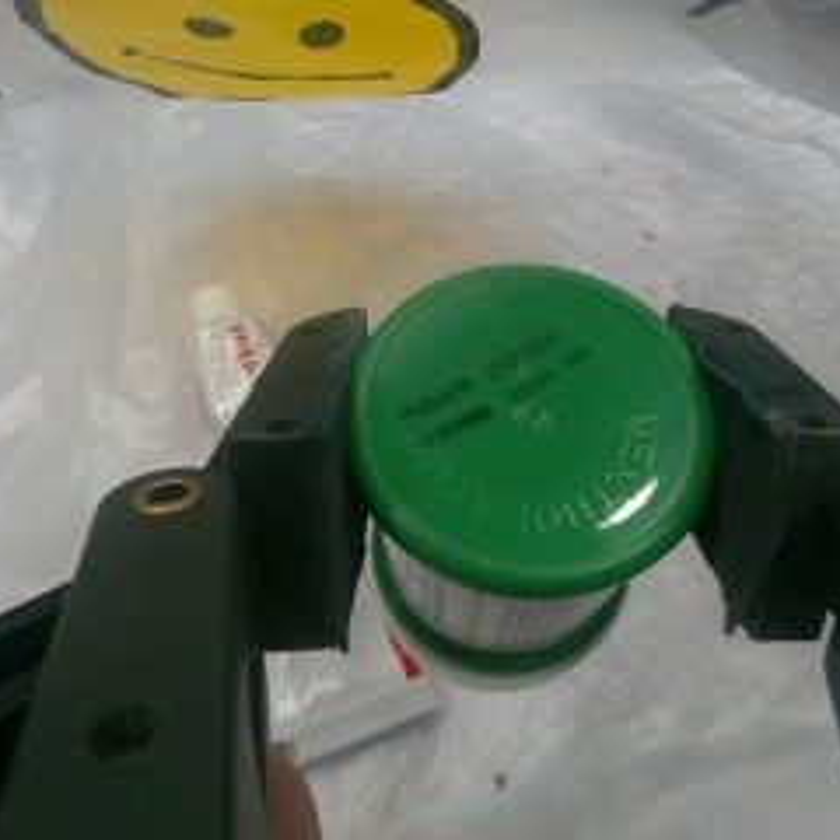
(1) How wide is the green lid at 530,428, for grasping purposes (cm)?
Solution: The green lid at 530,428: about 3.5cm.
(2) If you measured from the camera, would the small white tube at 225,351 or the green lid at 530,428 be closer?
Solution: The green lid is closer to the camera.
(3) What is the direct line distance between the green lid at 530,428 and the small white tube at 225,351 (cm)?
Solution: Approximately 14.7cm.
